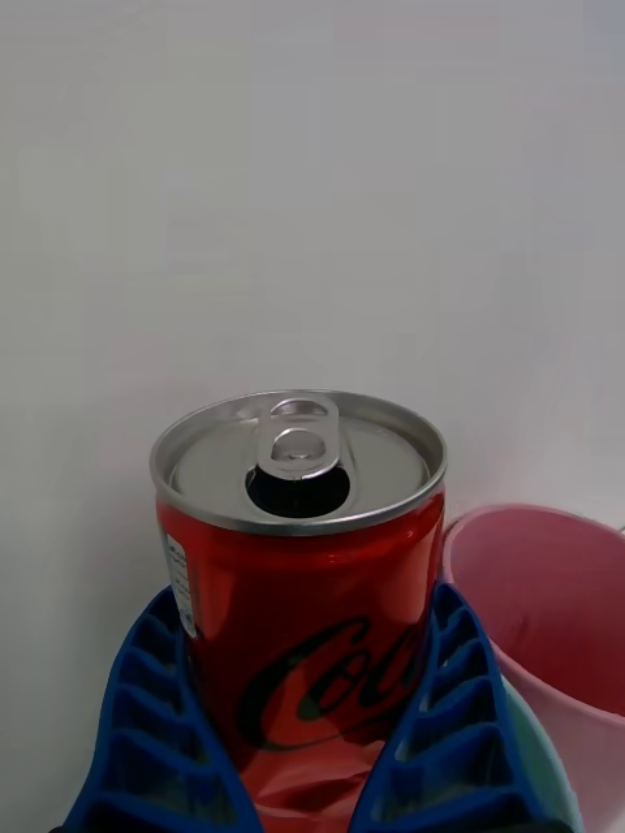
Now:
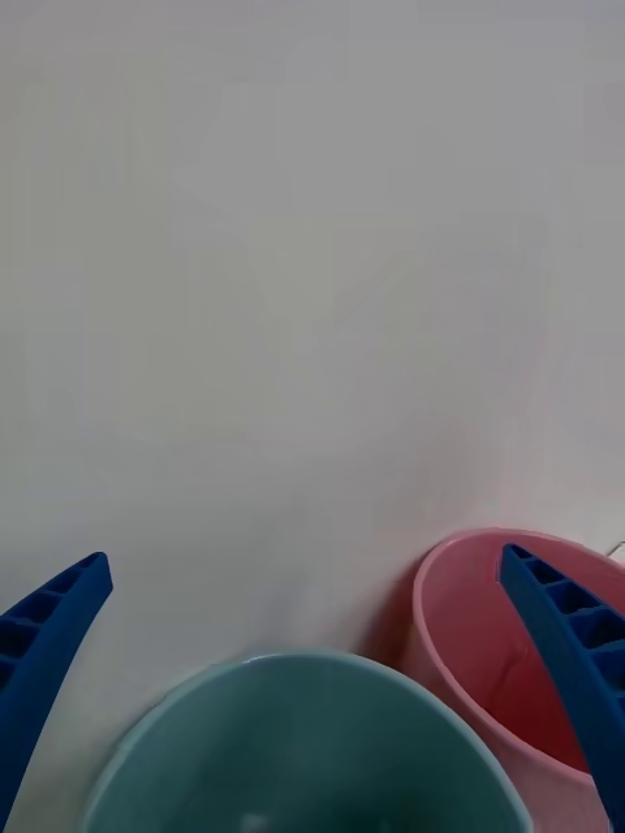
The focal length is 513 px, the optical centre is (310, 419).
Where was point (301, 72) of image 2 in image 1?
[367, 83]
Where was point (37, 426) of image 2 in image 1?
[133, 404]
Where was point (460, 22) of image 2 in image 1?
[507, 29]
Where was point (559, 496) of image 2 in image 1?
[575, 475]
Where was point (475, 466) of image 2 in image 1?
[500, 445]
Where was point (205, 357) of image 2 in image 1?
[273, 343]
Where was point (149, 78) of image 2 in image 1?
[240, 95]
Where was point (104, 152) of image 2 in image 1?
[201, 162]
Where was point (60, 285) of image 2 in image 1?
[159, 280]
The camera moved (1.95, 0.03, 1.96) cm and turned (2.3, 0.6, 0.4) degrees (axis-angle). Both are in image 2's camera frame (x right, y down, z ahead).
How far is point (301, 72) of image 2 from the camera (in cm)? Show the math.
Match in image 1: (367, 83)
Lens distortion: small
With the camera's turn undone = (367, 83) rotated by (-2.3, -0.6, -0.4) degrees = (358, 112)
Shift in x = 358 − 301 = 57 px
Pixels from centre = 358 − 310 = 48 px
Depth = (focal length × move right − pixels from centre × move ahead) / shift = (513 × 1.95 − 48 × 1.96) / 57 = (1000.35 − 94.08) / 57 = 906.27 / 57 = 15.9 cm
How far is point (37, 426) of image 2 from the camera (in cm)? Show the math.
Match in image 1: (133, 404)
Lens distortion: small
With the camera's turn undone = (133, 404) rotated by (-2.3, -0.6, -0.4) degrees = (127, 426)
Shift in x = 127 − 37 = 90 px
Pixels from centre = 127 − 310 = -183 px
Depth = (focal length × move right − pixels from centre × move ahead) / shift = (513 × 1.95 − (-183) × 1.96) / 90 = (1000.35 − (-358.68)) / 90 = 1359.03 / 90 = 15.1 cm
